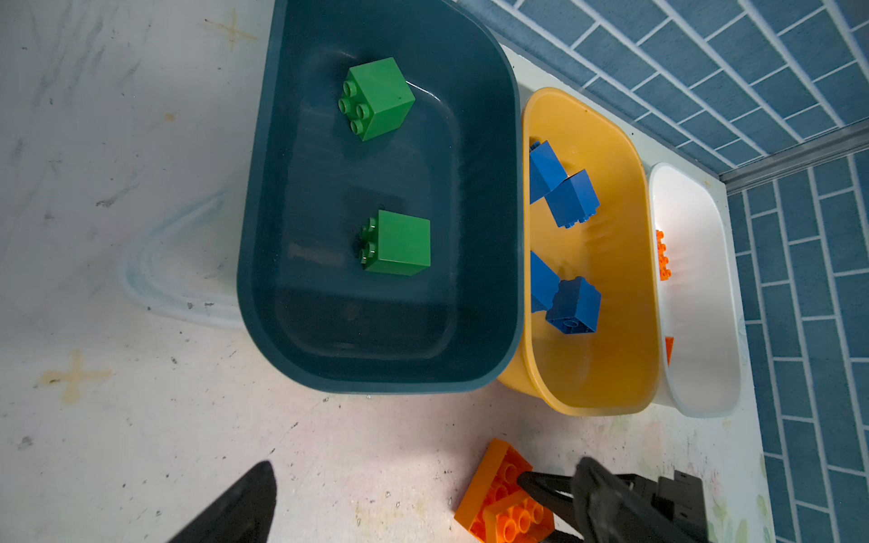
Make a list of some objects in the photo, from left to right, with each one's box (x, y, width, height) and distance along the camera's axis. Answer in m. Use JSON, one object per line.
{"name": "dark teal plastic bin", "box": [238, 0, 286, 393], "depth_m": 0.202}
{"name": "green toy block", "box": [339, 57, 76, 84], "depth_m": 0.210}
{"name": "green toy block", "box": [360, 210, 71, 66], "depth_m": 0.202}
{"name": "yellow plastic bin", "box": [499, 88, 164, 328], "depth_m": 0.290}
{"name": "blue toy block", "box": [529, 142, 39, 62], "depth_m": 0.280}
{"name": "blue toy block", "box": [530, 251, 30, 62], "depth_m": 0.262}
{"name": "blue toy block", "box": [545, 170, 55, 58], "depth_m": 0.299}
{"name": "blue toy block", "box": [546, 277, 56, 57], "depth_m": 0.273}
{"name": "white plastic bin", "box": [649, 163, 91, 255], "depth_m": 0.345}

